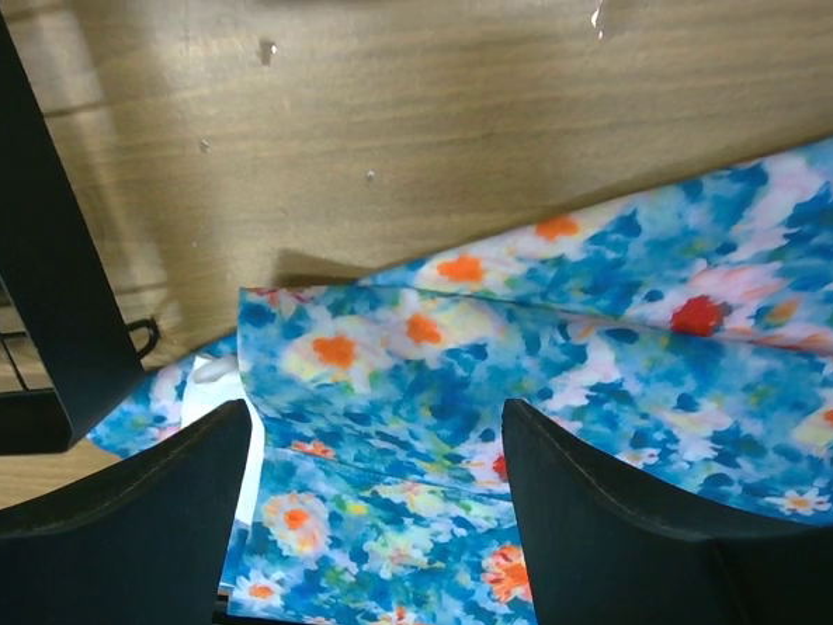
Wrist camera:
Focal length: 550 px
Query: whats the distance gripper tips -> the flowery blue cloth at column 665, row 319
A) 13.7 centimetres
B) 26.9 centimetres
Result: A)
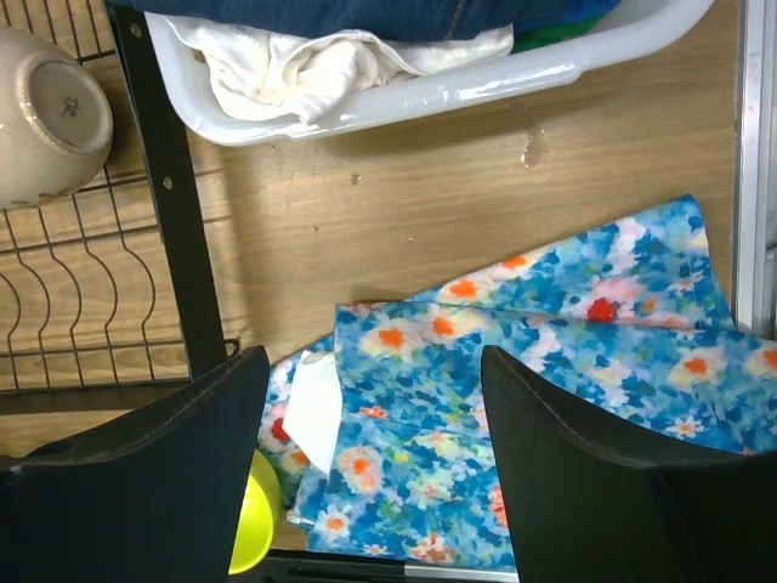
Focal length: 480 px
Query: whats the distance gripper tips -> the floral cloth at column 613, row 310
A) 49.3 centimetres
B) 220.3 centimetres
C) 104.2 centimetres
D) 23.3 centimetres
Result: D)
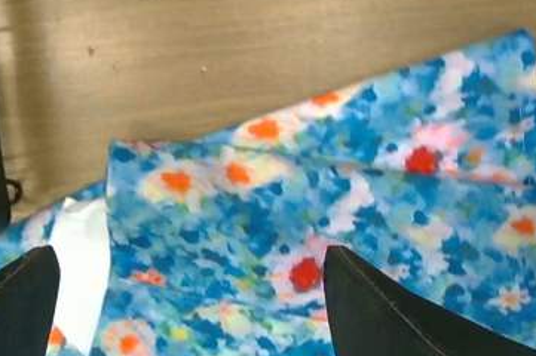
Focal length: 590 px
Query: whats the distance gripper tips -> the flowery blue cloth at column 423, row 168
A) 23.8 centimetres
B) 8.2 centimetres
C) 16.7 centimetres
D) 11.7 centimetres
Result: A)
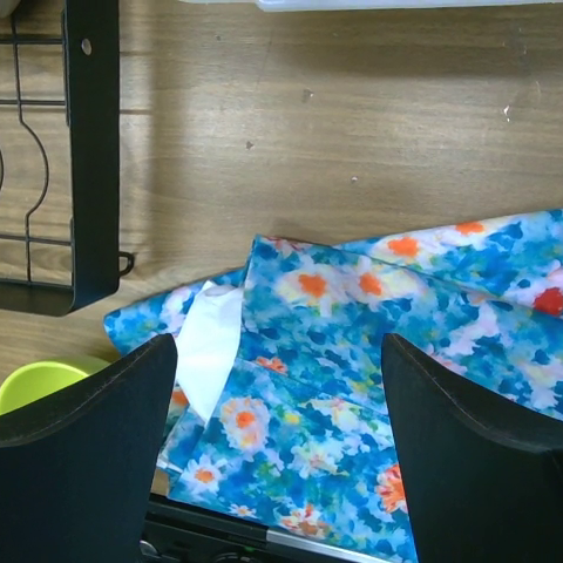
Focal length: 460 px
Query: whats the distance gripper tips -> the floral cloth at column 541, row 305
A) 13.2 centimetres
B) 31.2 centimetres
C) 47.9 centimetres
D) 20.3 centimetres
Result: D)
